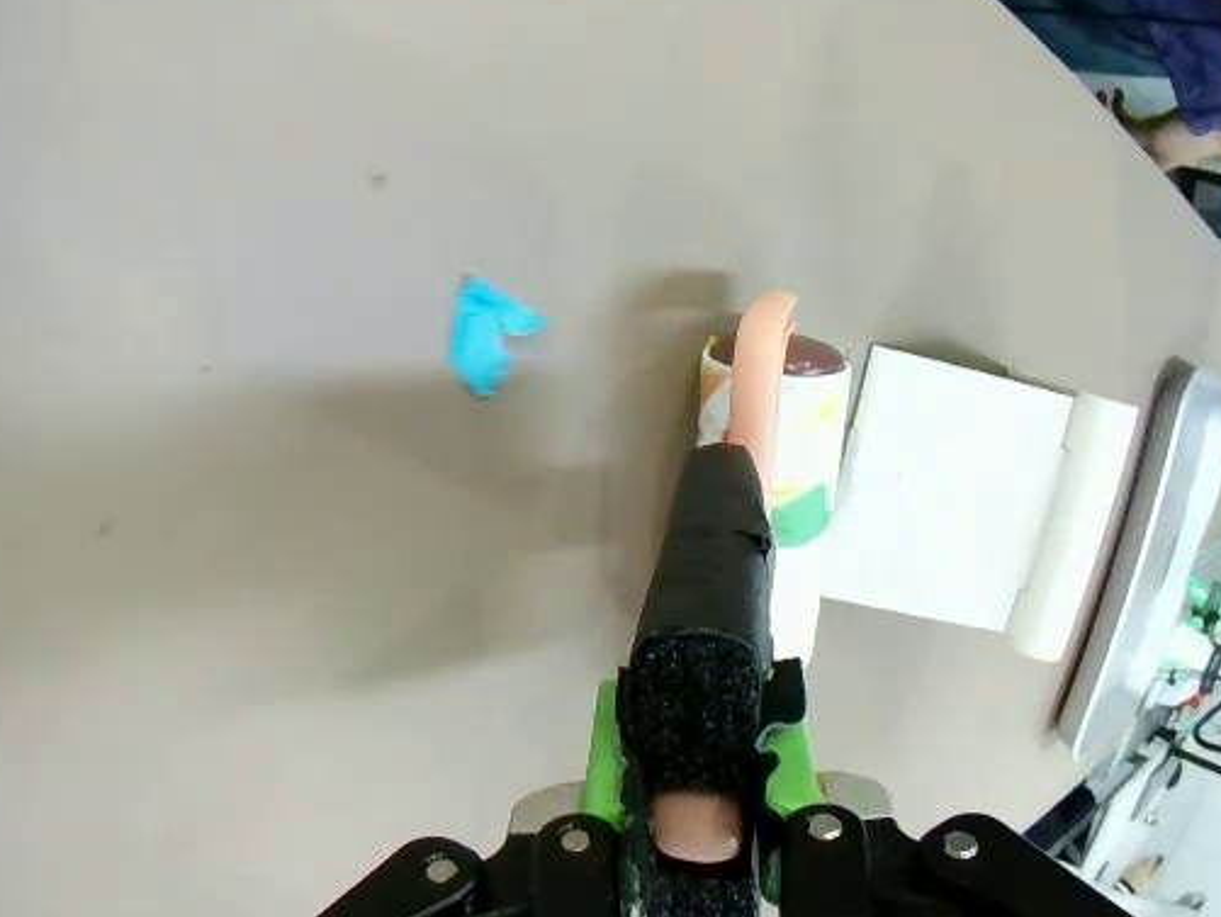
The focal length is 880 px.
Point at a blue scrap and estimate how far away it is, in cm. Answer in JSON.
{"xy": [487, 332], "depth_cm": 21.8}
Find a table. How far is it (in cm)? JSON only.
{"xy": [139, 217], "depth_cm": 15.6}
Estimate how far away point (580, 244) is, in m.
0.229
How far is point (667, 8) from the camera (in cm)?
22.4
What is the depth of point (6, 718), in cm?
16.0
